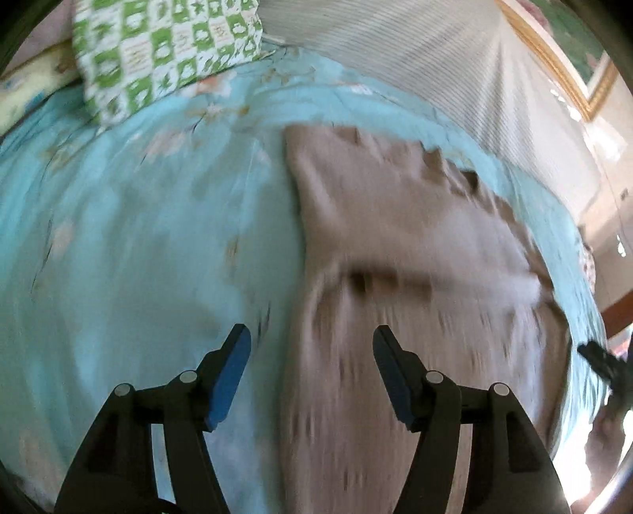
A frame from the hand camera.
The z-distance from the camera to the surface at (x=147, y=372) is 10 centimeters.
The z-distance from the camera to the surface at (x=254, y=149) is 20 centimeters.
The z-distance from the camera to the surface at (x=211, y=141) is 19 centimeters.
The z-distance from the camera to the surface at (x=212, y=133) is 20 centimeters.
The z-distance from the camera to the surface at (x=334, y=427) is 11 centimeters.
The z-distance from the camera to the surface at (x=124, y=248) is 12 centimeters.
